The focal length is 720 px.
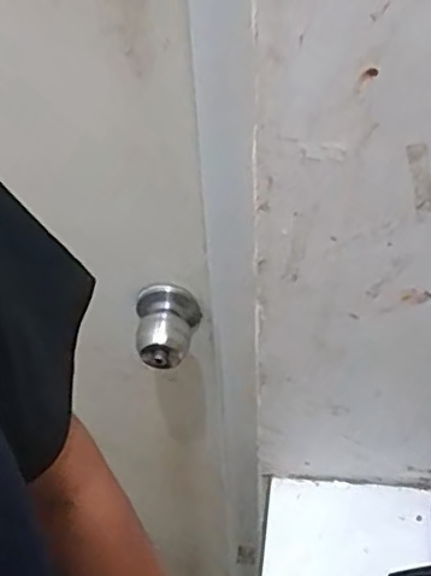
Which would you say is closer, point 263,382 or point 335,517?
point 263,382

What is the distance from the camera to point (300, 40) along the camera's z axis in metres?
0.430

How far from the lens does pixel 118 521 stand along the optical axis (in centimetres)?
44.4

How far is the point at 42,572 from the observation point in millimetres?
367

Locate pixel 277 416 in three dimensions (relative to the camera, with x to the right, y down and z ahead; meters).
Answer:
(0.061, 0.127, 0.702)

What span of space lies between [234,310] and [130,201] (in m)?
0.136

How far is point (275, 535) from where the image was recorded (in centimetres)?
74.0

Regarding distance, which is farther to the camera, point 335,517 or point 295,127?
point 335,517

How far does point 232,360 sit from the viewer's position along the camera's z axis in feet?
2.436

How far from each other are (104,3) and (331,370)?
33.8cm

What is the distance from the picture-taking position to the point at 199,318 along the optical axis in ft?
2.437

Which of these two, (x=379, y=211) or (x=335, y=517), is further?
(x=335, y=517)

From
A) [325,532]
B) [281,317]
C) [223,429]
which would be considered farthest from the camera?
[223,429]

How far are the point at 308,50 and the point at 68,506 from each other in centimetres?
29.5

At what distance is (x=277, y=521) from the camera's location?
75.5 cm

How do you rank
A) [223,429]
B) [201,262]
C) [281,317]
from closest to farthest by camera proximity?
[281,317], [201,262], [223,429]

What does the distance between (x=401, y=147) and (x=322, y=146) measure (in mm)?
52

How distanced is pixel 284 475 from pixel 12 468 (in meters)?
0.492

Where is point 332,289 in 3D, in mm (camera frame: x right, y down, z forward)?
(93, 2, 570)

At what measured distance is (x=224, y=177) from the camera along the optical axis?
1.913ft

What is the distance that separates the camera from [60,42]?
1.814 ft

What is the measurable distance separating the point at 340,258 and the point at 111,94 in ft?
0.704

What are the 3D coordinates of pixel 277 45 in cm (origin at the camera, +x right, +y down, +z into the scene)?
(3.7, -14.0, 43.6)
